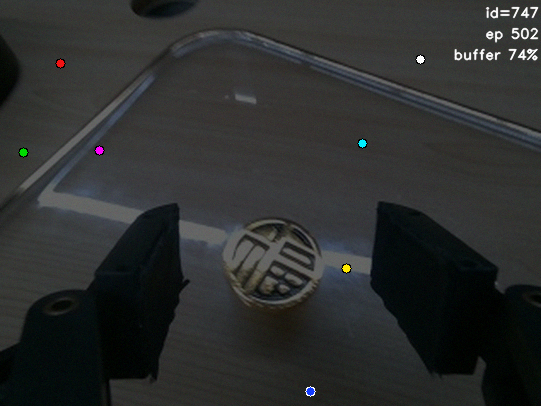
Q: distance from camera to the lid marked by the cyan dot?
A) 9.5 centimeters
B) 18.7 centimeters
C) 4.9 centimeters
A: B)
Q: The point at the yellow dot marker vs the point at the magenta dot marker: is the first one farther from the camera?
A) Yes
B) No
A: B)
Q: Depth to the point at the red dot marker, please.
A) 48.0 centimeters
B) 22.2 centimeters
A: B)
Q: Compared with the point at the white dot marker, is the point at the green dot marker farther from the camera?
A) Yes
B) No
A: B)
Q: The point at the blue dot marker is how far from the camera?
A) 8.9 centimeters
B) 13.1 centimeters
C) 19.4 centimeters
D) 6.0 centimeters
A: B)
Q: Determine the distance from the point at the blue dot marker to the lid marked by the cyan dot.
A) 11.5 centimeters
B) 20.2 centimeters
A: A)
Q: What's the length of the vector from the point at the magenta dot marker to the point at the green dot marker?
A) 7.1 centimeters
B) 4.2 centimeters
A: B)
